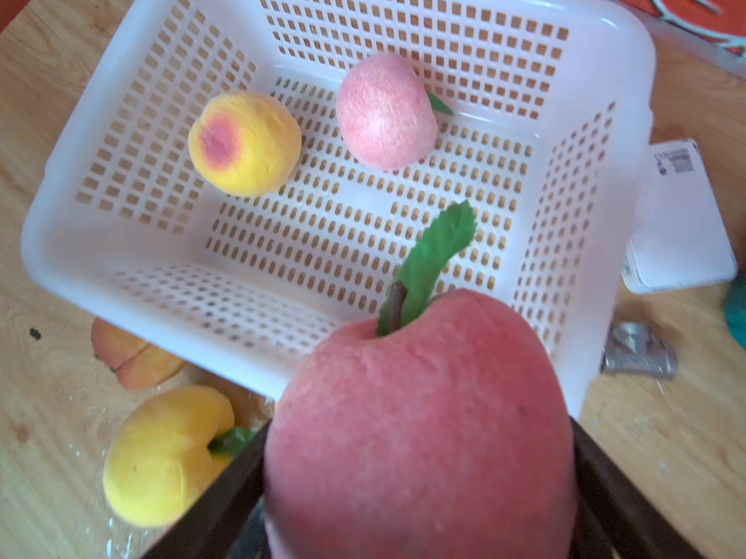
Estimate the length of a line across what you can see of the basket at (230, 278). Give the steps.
Physical span ≈ 36.2 cm
Opposite edges: (67, 124), (628, 234)
Span in pixels = √((628 - 67)² + (234 - 124)²) = 572 px
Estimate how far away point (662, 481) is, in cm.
25.0
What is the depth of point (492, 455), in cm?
6.3
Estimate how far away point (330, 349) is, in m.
0.078
